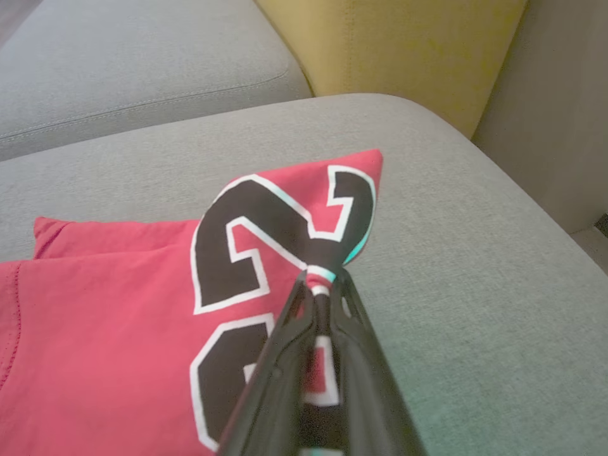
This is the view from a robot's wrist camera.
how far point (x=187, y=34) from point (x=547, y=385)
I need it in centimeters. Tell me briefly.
About 66.1 cm apart.

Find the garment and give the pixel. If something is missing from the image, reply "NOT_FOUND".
(x=104, y=317)

